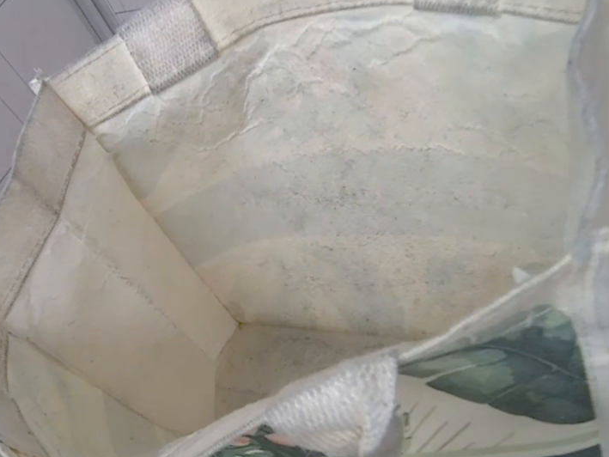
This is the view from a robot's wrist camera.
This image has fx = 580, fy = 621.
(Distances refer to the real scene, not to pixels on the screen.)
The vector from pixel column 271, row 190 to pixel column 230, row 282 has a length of 10.1 cm.
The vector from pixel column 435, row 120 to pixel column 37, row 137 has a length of 19.2 cm.
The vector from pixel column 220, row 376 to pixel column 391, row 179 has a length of 21.3 cm.
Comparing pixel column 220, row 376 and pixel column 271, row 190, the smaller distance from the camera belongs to pixel column 271, row 190.
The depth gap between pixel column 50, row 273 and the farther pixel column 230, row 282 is 13.9 cm.
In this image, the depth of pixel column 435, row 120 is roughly 28.3 cm.
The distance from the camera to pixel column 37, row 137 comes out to 27.8 cm.
